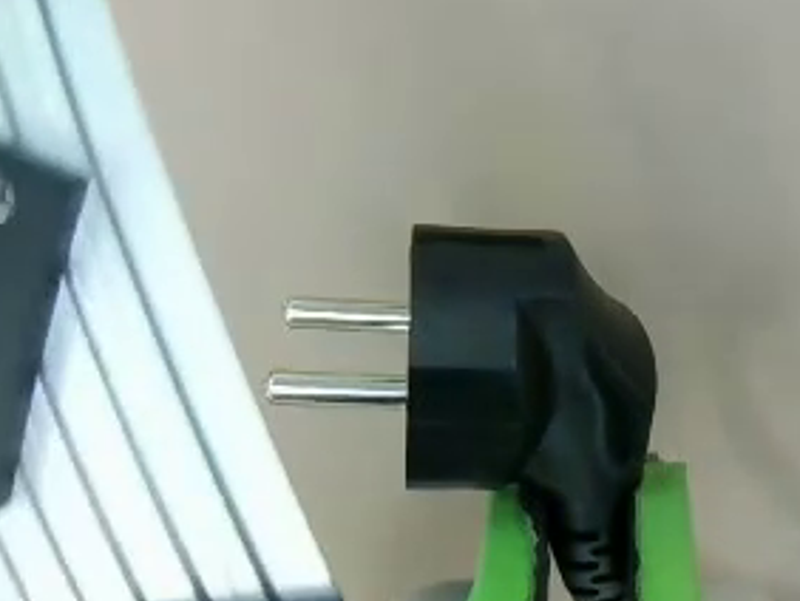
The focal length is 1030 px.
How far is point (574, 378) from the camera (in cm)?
12.1
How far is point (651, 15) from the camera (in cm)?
20.0
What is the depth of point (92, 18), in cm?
36.1
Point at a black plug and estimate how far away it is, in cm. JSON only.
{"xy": [526, 395], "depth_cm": 11.9}
